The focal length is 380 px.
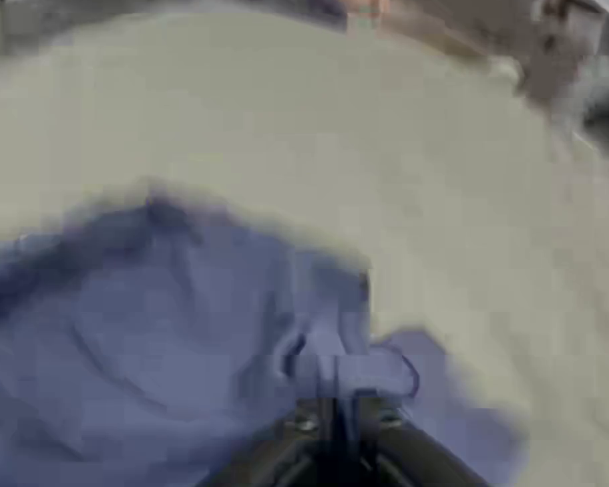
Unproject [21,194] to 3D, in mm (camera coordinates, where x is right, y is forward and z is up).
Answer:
(-239, 262, 38)

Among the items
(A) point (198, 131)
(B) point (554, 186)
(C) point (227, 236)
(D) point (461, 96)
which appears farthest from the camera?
(D) point (461, 96)

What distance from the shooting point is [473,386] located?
25.9 cm

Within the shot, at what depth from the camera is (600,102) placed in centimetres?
106.8

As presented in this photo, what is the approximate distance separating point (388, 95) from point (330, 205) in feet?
1.087

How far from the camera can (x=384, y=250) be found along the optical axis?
0.327 meters

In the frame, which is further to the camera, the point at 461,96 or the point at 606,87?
the point at 606,87

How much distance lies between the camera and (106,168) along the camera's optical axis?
309mm

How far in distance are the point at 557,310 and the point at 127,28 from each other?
75.4cm

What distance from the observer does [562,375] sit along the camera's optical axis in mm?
284

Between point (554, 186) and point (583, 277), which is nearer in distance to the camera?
point (583, 277)

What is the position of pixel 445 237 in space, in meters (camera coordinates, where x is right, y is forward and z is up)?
(0.127, 0.327, 0.005)

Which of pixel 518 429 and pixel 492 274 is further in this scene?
pixel 492 274

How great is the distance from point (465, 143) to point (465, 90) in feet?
0.969

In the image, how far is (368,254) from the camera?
12.72 inches

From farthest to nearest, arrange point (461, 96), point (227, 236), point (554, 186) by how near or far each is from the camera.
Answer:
point (461, 96) → point (554, 186) → point (227, 236)

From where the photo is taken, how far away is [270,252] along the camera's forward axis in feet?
0.744

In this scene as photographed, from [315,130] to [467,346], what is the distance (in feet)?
0.961

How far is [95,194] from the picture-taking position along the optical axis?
0.940ft

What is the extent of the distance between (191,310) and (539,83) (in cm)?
161.0

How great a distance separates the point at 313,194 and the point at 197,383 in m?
0.227

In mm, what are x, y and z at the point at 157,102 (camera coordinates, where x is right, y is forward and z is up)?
(-171, 399, 159)

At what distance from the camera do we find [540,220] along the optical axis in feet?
1.466
